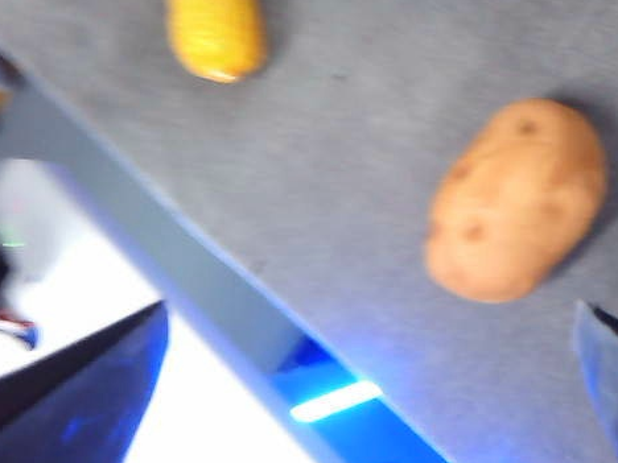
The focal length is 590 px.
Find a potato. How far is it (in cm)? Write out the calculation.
Location: (520, 197)
Edge pixels: (445, 287), (585, 119)
Apparent size = sqrt((585 - 445)**2 + (287 - 119)**2) = 219 px
Physical size ~ 9.2 cm
Depth = focal length * physical size / apparent size = 590 * 9.2 / 219 = 24.8 cm
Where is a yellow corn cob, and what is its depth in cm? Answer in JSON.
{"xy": [215, 28], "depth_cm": 32.0}
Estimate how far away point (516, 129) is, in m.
0.246
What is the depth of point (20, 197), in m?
0.419
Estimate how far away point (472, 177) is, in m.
0.248
